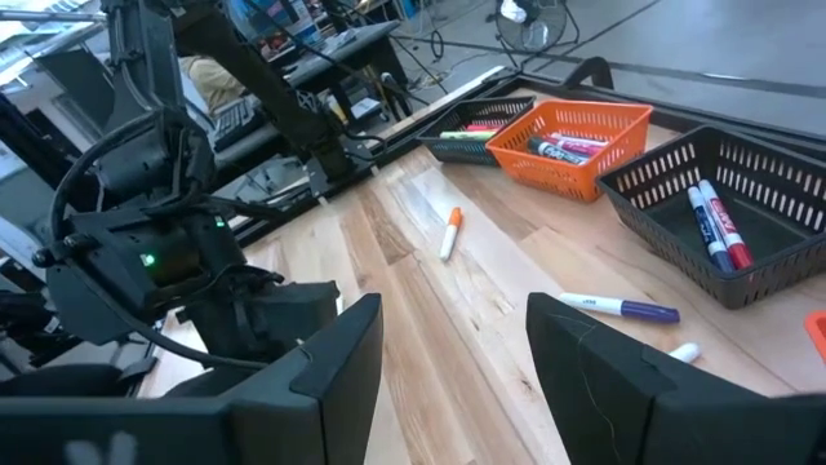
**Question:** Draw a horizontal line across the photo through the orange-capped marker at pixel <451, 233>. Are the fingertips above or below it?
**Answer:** below

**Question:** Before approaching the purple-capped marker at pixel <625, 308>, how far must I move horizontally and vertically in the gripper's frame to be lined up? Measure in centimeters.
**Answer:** right: 15 cm, down: 11 cm

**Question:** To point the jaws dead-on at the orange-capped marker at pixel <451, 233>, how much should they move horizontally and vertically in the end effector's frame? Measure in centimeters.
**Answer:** right: 3 cm, down: 12 cm

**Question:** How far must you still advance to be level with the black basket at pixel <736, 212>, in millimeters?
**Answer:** around 231 mm

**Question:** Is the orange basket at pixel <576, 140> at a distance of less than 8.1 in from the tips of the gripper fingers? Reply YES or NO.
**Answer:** NO

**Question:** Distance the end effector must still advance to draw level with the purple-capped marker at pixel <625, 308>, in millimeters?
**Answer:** around 175 mm

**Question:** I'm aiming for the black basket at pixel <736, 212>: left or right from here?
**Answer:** right

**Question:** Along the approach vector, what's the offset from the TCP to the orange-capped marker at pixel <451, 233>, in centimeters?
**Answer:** around 36 cm

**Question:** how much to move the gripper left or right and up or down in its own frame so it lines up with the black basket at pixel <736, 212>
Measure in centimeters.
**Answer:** right: 25 cm, down: 5 cm

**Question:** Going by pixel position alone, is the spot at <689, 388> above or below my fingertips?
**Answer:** below

